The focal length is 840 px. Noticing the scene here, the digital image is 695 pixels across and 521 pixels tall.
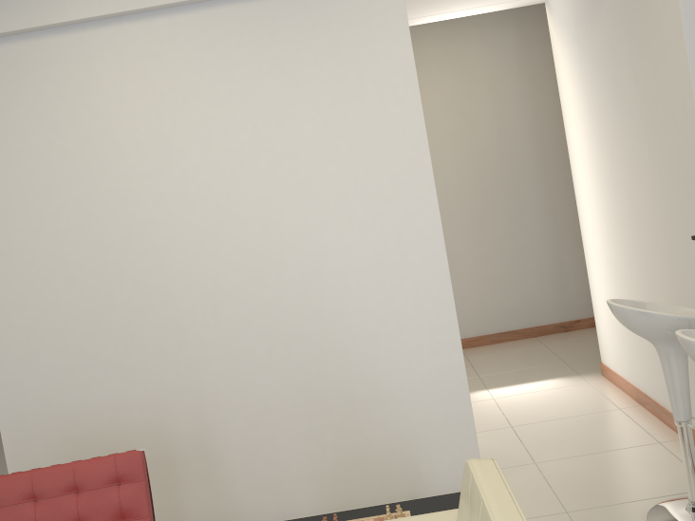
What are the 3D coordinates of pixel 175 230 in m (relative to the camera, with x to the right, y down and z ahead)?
(-0.90, -0.16, 4.41)

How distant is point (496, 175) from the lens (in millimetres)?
7788

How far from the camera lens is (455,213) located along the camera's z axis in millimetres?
7826

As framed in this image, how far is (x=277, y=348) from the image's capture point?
4.46 meters

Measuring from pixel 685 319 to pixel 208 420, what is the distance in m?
2.44

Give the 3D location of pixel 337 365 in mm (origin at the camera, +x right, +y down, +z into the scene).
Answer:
(-53, 555, 4465)

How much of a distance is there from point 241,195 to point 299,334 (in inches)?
31.3

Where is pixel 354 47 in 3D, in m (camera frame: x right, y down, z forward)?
(0.04, -1.10, 4.31)

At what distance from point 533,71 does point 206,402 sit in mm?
4754

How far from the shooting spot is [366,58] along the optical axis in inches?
170

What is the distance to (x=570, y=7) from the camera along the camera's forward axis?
5.41 m

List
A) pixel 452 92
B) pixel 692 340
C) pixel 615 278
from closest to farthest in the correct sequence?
pixel 692 340 < pixel 615 278 < pixel 452 92

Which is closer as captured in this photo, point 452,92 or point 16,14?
point 16,14

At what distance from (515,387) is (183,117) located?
11.0ft

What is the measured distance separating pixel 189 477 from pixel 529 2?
391 centimetres

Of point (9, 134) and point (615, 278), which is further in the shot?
point (615, 278)

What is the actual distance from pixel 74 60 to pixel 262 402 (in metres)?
2.05

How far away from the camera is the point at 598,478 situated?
14.3 ft

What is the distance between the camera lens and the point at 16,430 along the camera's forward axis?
14.8 ft

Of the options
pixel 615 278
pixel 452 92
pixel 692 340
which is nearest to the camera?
pixel 692 340

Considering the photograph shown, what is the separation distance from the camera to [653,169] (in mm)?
4449

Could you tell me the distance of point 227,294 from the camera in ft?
14.6
